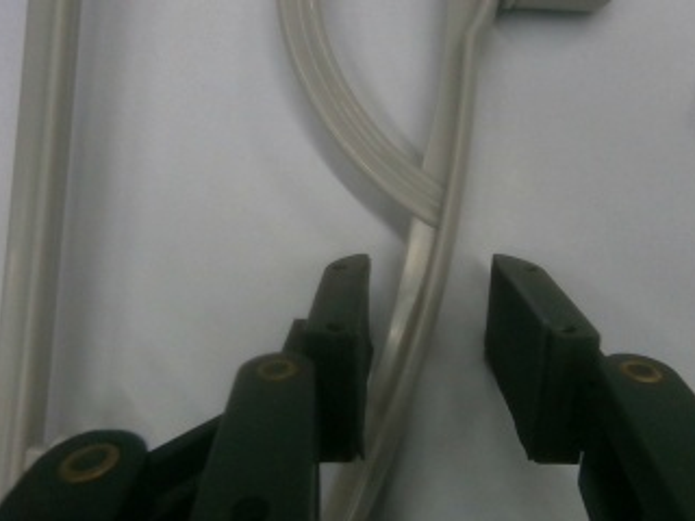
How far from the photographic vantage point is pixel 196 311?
0.375 feet

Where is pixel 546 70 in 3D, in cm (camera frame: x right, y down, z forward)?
(5.0, -4.7, 11.4)

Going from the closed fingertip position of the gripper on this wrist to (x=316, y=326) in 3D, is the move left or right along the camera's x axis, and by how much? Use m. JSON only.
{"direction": "left", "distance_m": 0.023}

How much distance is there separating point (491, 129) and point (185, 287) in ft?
0.272

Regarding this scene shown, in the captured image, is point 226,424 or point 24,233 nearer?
point 226,424

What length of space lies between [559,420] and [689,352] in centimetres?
5.7

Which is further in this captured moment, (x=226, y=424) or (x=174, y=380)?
(x=174, y=380)

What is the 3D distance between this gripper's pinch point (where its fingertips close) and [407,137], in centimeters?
3.7

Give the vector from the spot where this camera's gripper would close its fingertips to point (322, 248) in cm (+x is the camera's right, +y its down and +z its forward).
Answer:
(-2.4, -0.9, 0.2)

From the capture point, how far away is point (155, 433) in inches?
4.38

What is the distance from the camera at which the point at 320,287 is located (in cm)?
8.2

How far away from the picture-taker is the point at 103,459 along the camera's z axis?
59 mm

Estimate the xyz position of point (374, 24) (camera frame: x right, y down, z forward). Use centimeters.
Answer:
(0.7, -6.0, 11.9)

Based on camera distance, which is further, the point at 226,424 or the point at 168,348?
the point at 168,348

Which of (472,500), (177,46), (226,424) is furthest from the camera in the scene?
(177,46)

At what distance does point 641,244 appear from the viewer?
0.106m

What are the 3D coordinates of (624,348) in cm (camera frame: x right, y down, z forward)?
(6.4, 2.0, 10.3)

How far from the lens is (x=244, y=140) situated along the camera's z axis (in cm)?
11.9

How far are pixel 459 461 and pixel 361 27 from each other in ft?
0.353

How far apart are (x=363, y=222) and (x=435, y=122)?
0.029 meters

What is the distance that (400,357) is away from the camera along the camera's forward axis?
100 mm

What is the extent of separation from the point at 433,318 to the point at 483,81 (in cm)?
6.1

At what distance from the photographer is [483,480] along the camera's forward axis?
0.337 feet

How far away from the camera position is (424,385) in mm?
106

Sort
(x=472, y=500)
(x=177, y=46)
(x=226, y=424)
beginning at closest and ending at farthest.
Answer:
(x=226, y=424)
(x=472, y=500)
(x=177, y=46)

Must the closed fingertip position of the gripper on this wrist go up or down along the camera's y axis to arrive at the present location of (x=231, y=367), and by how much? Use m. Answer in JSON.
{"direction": "down", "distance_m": 0.018}

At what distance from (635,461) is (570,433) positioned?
18mm
